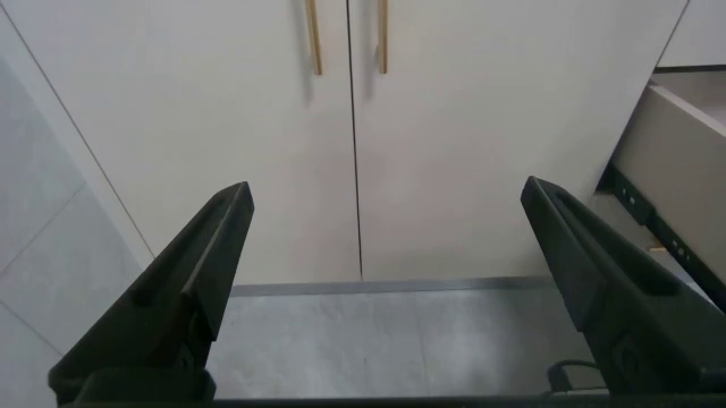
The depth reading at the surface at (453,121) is 52.8 cm.
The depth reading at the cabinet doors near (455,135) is 54.3 cm.
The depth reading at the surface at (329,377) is 71.8 cm.
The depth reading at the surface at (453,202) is 62.8 cm.
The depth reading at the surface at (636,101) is 51.0 cm.
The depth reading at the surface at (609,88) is 49.8 cm.
